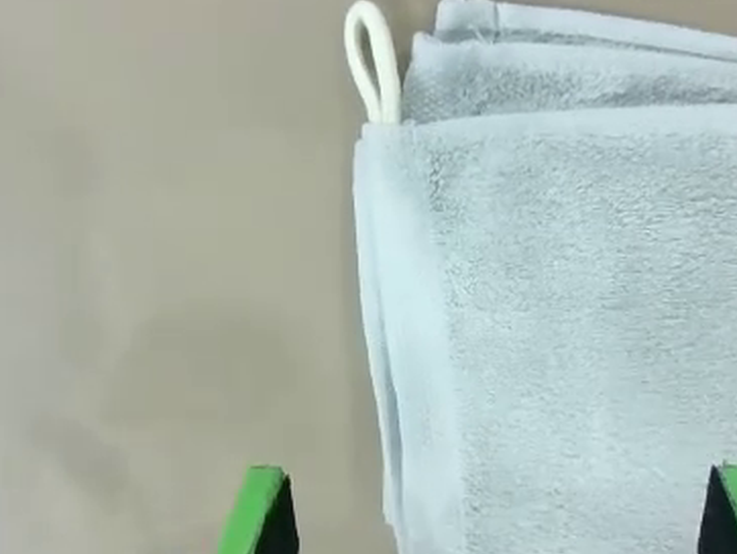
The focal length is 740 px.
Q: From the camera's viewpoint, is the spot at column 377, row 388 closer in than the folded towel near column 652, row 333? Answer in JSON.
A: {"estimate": false}
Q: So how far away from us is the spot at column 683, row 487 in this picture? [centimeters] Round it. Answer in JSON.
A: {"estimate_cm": 22}
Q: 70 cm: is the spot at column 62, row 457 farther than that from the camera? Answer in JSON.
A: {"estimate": false}
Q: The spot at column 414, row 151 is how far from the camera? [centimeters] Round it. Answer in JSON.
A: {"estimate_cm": 21}
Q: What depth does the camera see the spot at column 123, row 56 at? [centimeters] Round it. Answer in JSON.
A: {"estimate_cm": 24}
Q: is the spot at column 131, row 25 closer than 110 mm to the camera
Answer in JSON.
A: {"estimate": false}
